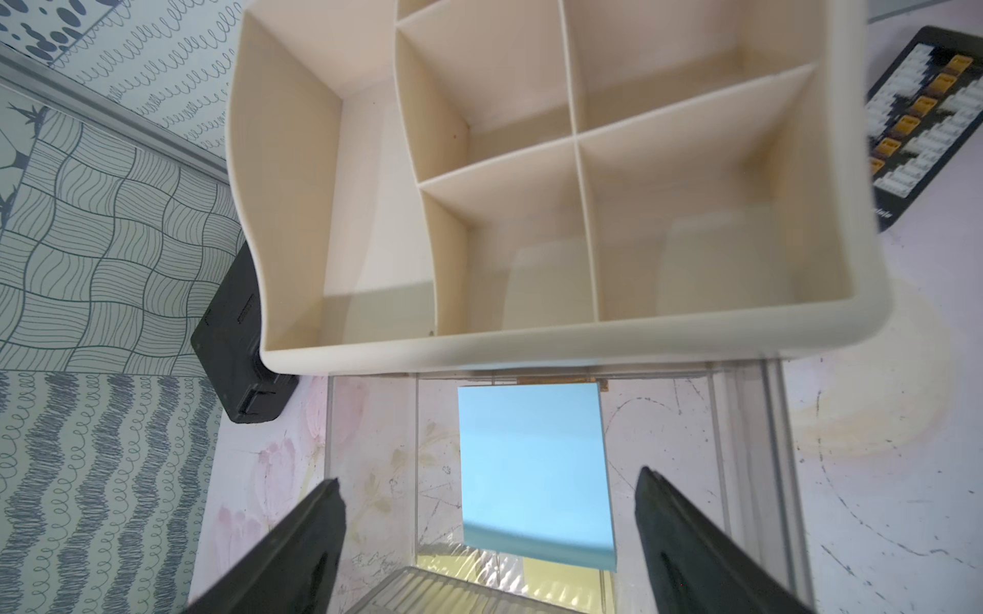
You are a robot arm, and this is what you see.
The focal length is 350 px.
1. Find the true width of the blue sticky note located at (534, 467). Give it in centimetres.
Approx. 7.5 cm.
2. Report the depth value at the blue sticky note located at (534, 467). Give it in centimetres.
Approx. 17.0 cm.
